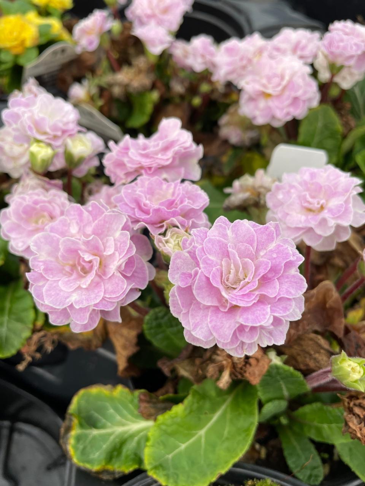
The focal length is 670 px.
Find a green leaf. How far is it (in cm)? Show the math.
Pixel: (105, 429)
Edges: (93, 385), (119, 474)
Size in the image = √((119 − 93)² + (474 − 385)²) = 93 px
True size ≈ 3.0 cm
Distance = focal length × true size / size in the image = 670 × 3.0 / 93 = 21.6 cm
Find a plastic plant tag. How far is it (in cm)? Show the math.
Pixel: (295, 159)
Edges: (269, 163), (327, 154)
Size in the image = √((327 − 269)² + (163 − 154)²) = 59 px
True size ≈ 2.1 cm
Distance = focal length × true size / size in the image = 670 × 2.1 / 59 = 23.8 cm
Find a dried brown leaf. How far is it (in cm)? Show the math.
Pixel: (125, 340)
Edges: (124, 377), (125, 307)
Size in the image = √((125 − 124)² + (377 − 307)²) = 70 px
True size ≈ 2.4 cm
Distance = focal length × true size / size in the image = 670 × 2.4 / 70 = 23.0 cm
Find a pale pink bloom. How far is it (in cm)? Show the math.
Pixel: (236, 286)
Edges: (172, 313), (302, 258)
Size in the image = √((302 − 172)² + (313 − 258)²) = 141 px
True size ≈ 3.6 cm
Distance = focal length × true size / size in the image = 670 × 3.6 / 141 = 17.1 cm
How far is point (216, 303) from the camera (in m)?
0.169
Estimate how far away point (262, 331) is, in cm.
17.1
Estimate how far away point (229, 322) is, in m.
0.168
